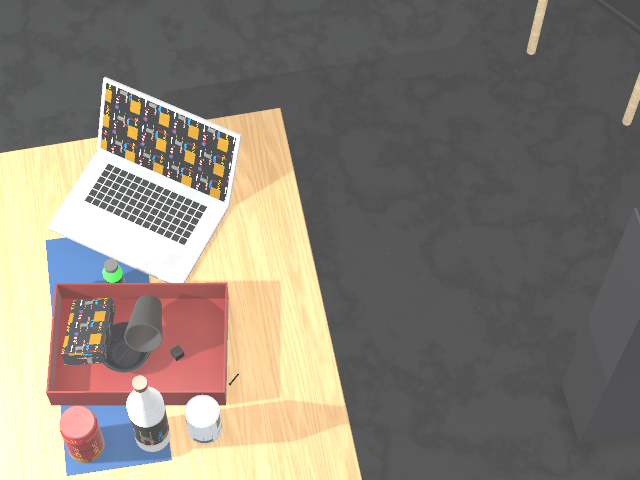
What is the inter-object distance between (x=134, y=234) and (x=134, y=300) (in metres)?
0.16

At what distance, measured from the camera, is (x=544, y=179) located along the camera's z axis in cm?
449.9

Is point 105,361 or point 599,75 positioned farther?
point 599,75

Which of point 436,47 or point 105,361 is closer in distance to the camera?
point 105,361

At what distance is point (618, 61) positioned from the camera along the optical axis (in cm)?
469.9

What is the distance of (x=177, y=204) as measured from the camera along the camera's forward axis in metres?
3.47

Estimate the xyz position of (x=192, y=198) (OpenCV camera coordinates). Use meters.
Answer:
(-0.297, -0.097, 3.481)

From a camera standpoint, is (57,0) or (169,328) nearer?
(169,328)

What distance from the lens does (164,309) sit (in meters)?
3.36

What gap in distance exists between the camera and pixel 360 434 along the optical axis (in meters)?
4.12

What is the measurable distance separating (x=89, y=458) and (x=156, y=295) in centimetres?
40.6

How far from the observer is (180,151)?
3.43 meters

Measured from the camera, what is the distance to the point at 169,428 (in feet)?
10.52

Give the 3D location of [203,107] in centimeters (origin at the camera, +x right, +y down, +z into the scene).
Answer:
(-35.9, -40.8, 460.3)

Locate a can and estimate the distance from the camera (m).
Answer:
[203, 419], 3.126 m

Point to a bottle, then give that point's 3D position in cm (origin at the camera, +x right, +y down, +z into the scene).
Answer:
(148,416), at (-34.8, 35.8, 303.4)

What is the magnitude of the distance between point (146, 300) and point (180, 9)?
5.701 ft

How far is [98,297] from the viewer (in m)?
3.36

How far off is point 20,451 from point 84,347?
263mm
